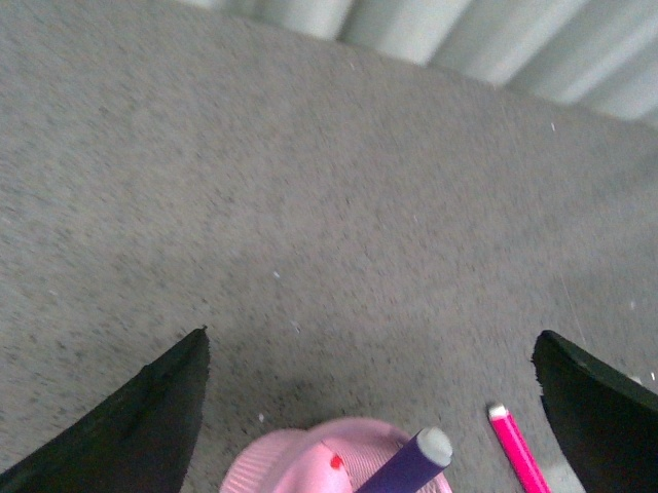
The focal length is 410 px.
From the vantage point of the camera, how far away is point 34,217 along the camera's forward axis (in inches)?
9.96

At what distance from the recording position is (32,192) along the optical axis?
259 mm

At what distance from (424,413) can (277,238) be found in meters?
0.17

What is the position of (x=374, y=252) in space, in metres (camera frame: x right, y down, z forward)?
(0.039, 0.000, 0.348)

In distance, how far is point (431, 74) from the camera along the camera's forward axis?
500mm

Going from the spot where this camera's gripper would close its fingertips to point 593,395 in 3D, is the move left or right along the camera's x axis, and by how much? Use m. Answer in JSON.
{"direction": "right", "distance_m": 0.042}

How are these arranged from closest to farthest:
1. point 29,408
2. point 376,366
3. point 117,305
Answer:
point 29,408, point 117,305, point 376,366

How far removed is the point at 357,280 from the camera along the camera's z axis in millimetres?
328

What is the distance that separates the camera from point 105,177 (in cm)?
28.4

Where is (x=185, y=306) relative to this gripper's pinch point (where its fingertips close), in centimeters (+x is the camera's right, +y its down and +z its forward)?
(-10.2, 1.4, 16.4)

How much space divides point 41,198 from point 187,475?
0.632 feet

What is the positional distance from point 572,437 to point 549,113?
607 mm

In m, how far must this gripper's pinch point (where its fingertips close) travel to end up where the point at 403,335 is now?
0.23

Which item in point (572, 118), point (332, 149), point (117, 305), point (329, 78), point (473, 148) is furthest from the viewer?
point (572, 118)

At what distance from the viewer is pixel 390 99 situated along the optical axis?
0.45m

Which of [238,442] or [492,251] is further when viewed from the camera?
[492,251]

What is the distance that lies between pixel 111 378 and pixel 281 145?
229 mm

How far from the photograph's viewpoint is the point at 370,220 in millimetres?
363

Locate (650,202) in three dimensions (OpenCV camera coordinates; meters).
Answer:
(0.451, -0.069, 0.569)

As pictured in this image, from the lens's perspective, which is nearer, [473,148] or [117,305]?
[117,305]

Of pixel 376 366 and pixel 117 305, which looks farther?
pixel 376 366

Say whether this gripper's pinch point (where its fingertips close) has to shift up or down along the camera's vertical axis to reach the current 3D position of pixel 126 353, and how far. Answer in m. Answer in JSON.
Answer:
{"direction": "down", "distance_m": 0.038}

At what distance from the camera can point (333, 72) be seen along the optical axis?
0.44 meters

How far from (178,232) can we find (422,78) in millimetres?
357

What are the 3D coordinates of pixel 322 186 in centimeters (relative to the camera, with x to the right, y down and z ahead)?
(-0.5, -5.8, 36.1)

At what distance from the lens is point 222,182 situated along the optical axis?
0.32 m

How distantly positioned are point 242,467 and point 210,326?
87 mm
